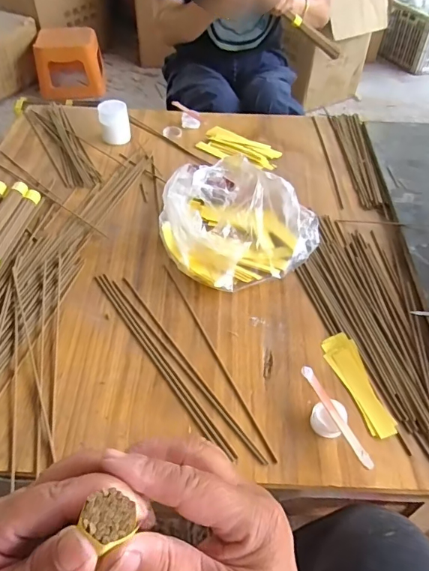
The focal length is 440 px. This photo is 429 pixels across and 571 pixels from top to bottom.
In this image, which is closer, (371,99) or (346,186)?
(346,186)

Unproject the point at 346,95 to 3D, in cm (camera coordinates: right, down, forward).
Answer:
(55.8, -80.2, 186.1)

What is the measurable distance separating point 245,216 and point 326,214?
0.159 m

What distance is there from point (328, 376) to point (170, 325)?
0.676ft

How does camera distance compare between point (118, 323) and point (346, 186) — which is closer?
point (118, 323)

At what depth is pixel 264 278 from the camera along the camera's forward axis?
621 mm

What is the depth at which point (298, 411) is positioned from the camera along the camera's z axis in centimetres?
49.7

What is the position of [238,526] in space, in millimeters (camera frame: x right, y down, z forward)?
(10, 105, 192)

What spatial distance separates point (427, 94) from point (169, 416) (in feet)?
6.687

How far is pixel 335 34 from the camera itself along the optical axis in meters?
1.574

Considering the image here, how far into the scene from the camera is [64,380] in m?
0.514

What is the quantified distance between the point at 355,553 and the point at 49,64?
194.5 centimetres

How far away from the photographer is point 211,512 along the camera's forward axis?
0.628 feet

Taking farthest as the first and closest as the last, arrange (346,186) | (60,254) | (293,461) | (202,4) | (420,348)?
(202,4) → (346,186) → (60,254) → (420,348) → (293,461)

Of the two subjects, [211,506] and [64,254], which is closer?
[211,506]

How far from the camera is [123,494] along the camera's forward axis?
0.601 feet

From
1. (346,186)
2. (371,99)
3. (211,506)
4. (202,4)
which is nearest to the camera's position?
(211,506)

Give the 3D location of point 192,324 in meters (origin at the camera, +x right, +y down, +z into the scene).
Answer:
(-0.029, 0.051, 0.575)

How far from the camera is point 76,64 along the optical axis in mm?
1793

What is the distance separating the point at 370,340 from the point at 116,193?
1.540 feet

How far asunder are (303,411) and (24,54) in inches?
74.46

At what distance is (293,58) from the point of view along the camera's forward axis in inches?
66.49

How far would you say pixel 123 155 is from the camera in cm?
82.7
